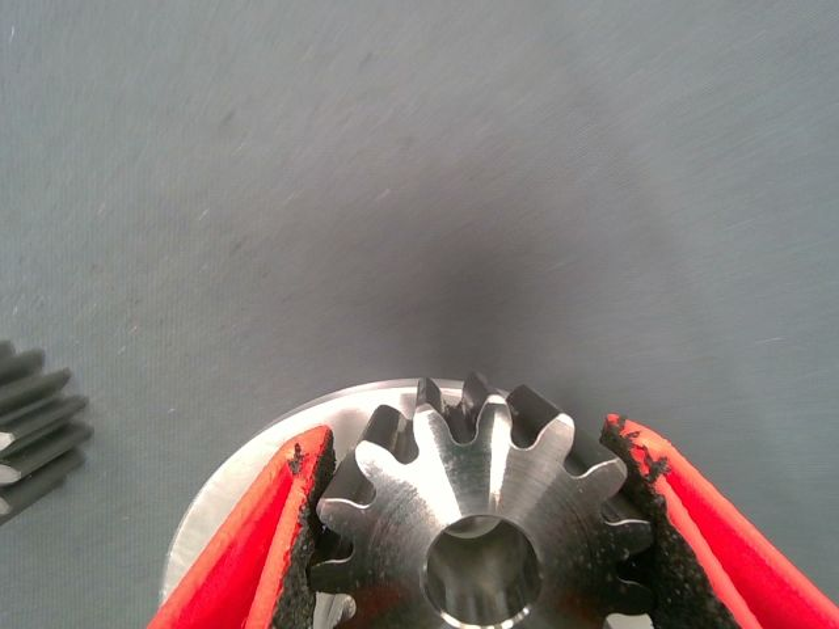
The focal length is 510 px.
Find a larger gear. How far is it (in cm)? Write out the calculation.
Location: (455, 507)
Endpoints: (320, 501), (608, 501)
Size in the image = 608 - 320 = 288 px
Real size ≈ 4.1 cm
Depth = focal length × real size / size in the image = 510 × 4.1 / 288 = 7.3 cm
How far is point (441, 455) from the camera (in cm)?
7.1
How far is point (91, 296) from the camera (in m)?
0.126
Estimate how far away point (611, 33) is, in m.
0.118
